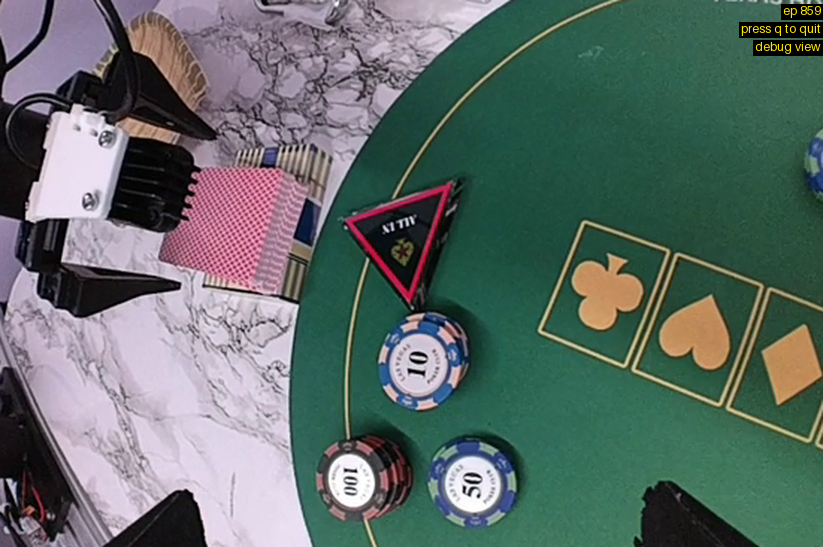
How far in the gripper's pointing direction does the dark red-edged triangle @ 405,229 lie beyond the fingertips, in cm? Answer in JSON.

{"value_cm": 17.4}

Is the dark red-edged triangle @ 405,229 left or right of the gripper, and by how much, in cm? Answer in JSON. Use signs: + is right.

{"right_cm": -0.7}

